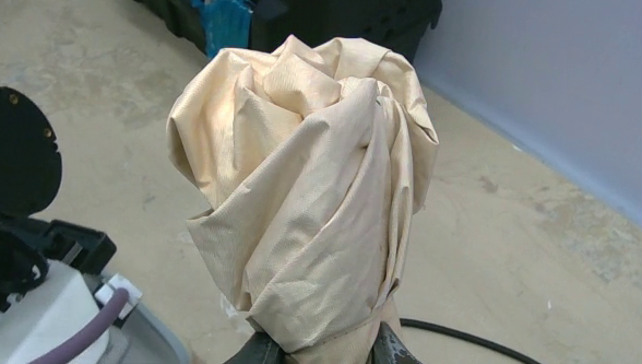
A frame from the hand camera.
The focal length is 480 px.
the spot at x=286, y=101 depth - 4 in
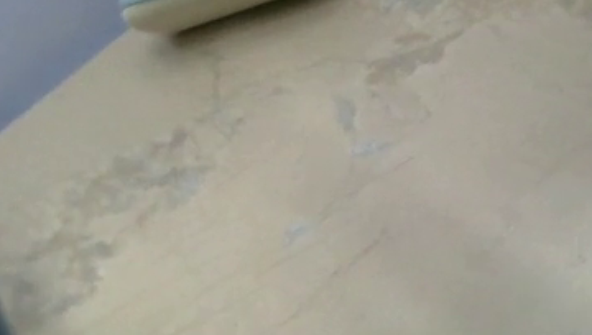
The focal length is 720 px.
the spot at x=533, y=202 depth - 15 in
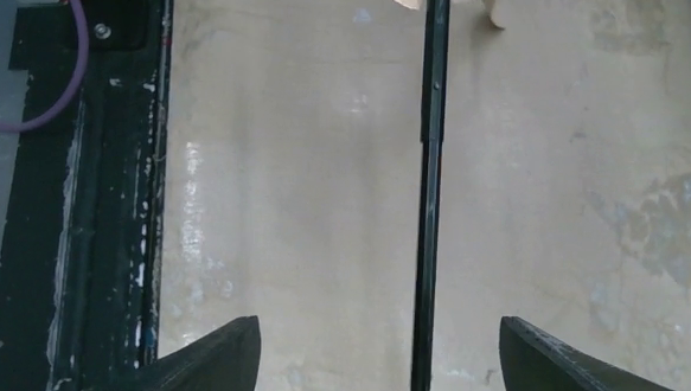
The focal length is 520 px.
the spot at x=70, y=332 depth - 16 in
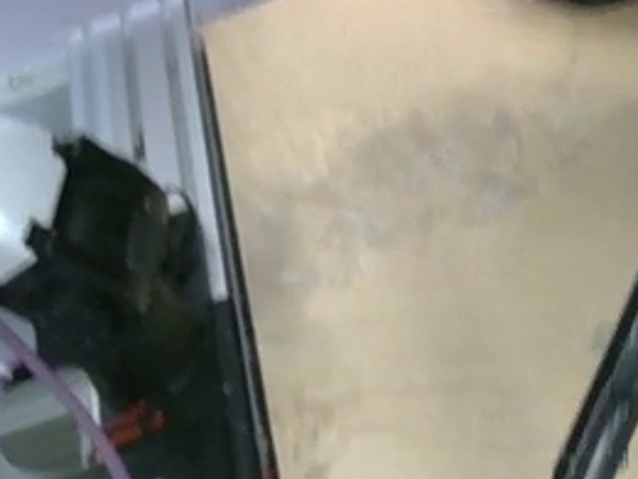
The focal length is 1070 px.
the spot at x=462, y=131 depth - 25 in
